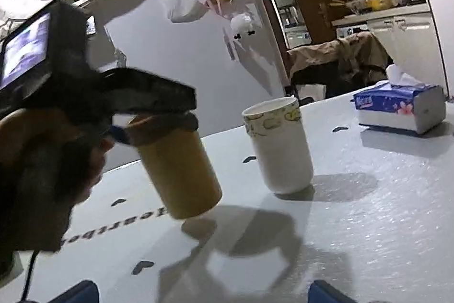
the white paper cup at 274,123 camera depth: 0.350 m
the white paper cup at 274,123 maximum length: 0.107 m
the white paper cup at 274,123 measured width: 0.057 m
